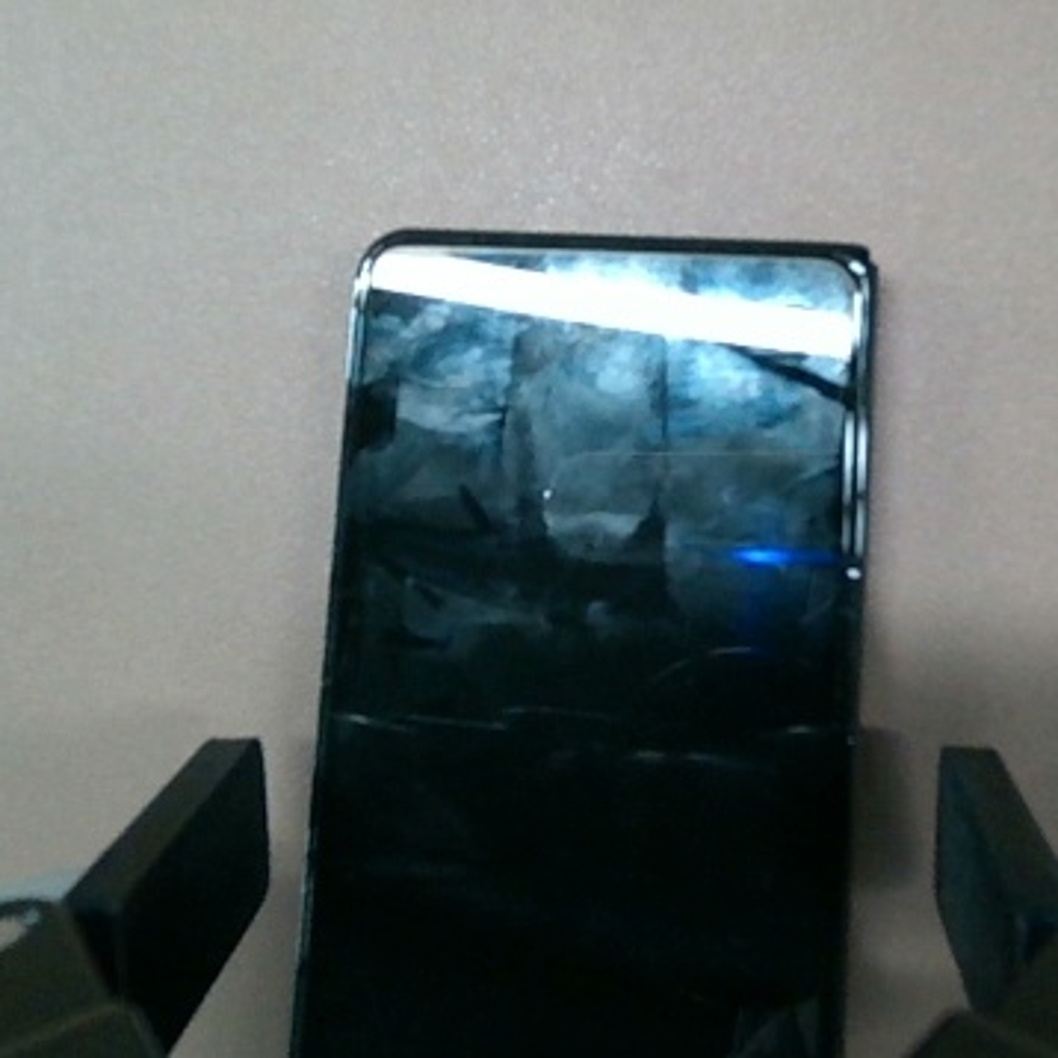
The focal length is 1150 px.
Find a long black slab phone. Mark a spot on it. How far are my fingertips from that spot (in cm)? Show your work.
Where the fingertips would meet: pixel (611, 775), depth ~ 16.4 cm
Long black slab phone: pixel (592, 622), depth ~ 15.5 cm
Forward = object depth - fingertip depth = 15.5 - 16.4 = -0.9 cm
Right of the fingertips ~ -0.2 cm
Down from the fingertips ~ -2.4 cm
Distance = sqrt(forward**2 + right**2 + down**2) = sqrt((-0.9)**2 + (-0.2)**2 + (-2.4)**2) = 2.6 cm
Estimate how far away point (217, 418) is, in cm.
17.1
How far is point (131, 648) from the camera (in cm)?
16.9
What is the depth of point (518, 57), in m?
0.17
